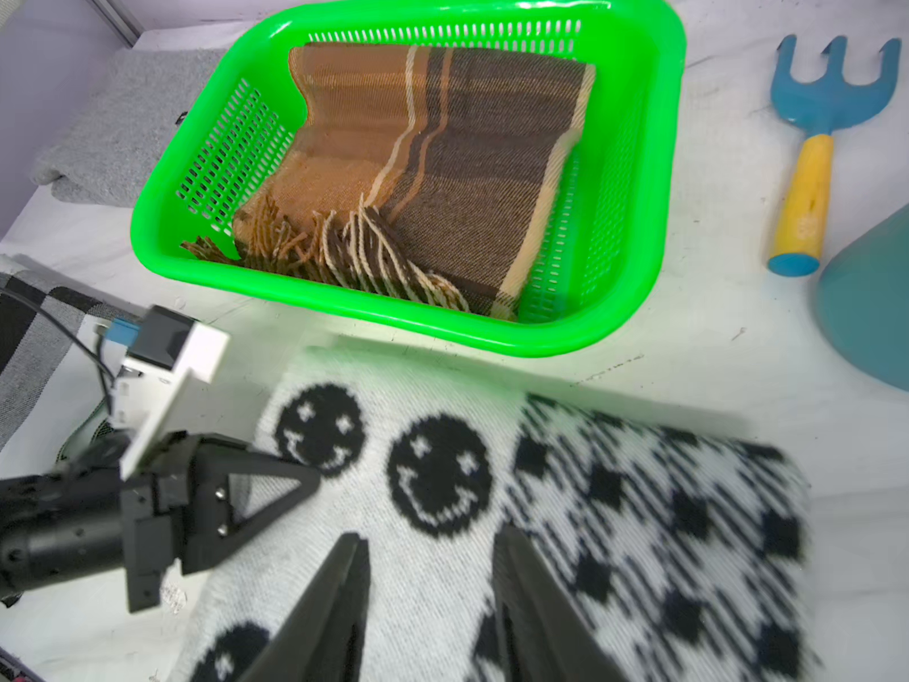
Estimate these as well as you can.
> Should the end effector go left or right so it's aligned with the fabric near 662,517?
right
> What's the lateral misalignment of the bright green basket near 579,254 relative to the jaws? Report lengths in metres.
right: 0.115 m
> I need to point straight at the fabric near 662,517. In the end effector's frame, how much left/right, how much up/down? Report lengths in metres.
right: 0.131 m; down: 0.093 m
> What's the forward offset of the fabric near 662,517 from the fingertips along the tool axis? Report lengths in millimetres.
88 mm
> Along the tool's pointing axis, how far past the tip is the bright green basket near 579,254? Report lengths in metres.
0.231 m
